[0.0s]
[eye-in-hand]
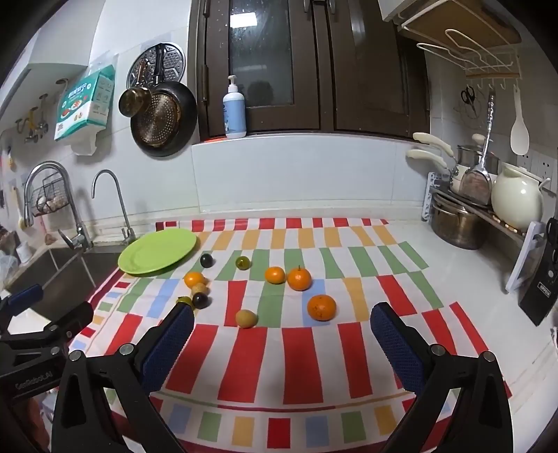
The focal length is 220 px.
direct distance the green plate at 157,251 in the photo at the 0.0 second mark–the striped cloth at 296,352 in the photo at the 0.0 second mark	42.9 centimeters
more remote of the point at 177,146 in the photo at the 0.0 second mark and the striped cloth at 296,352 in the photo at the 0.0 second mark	The point at 177,146 in the photo at the 0.0 second mark
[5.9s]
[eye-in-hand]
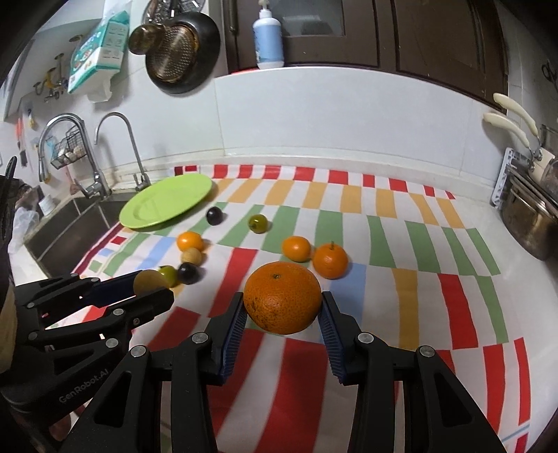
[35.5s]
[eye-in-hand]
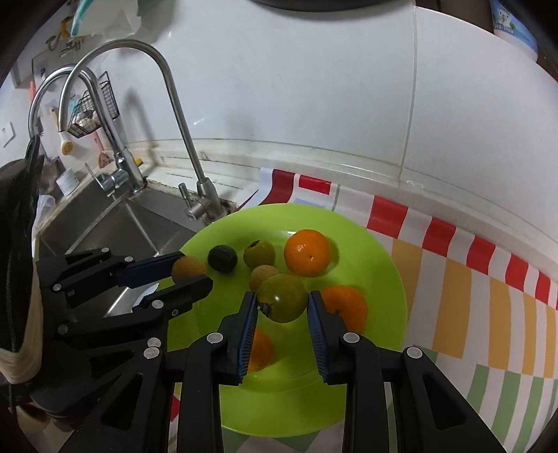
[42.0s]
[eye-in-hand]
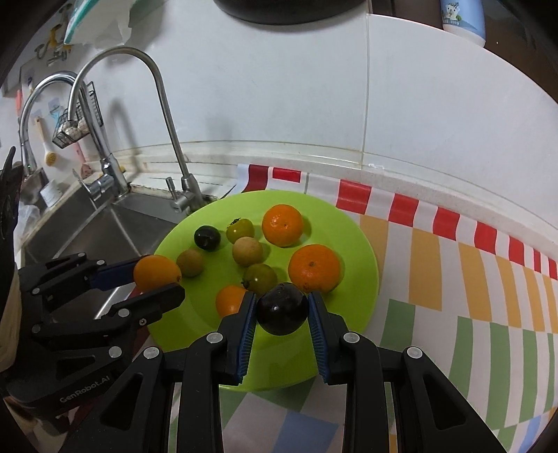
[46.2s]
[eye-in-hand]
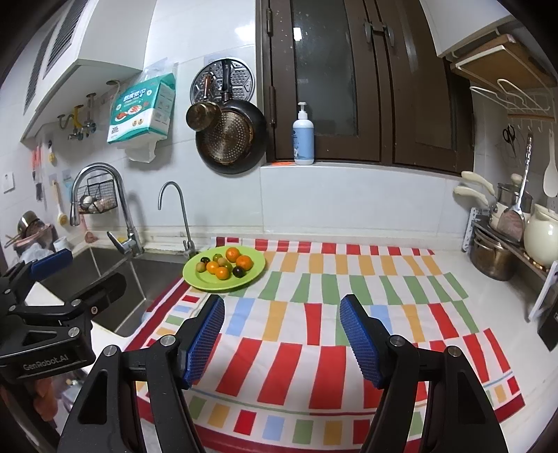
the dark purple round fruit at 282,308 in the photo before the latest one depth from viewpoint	10.4 centimeters
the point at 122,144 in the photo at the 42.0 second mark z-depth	41.9 centimeters
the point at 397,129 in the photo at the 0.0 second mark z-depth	55.5 centimeters
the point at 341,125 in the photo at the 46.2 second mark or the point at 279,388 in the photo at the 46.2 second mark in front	The point at 279,388 in the photo at the 46.2 second mark
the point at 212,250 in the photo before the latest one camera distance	21.3 centimeters
